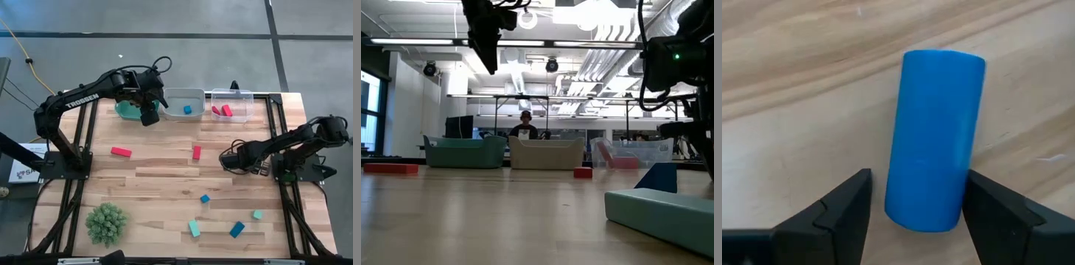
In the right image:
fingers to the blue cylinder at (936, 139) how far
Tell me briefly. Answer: The blue cylinder at (936, 139) lies roughly 3.0 cm from the fingertips.
